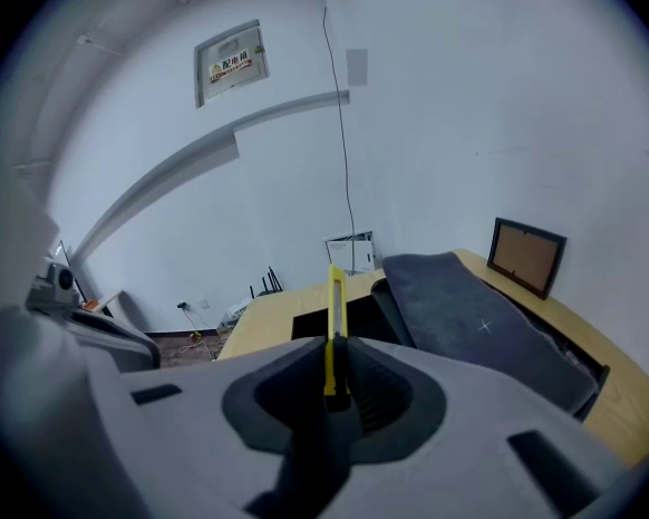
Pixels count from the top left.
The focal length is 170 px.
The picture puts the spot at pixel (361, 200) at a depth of 89.3cm.
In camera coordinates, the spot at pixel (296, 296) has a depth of 40.6cm.
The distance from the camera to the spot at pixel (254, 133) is 75.1cm.
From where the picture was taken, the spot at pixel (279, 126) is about 74.1cm away.
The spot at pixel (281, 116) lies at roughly 72.0cm from the camera.
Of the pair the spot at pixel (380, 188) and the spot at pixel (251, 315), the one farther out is the spot at pixel (380, 188).
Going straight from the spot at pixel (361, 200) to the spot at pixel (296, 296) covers 70.1cm.
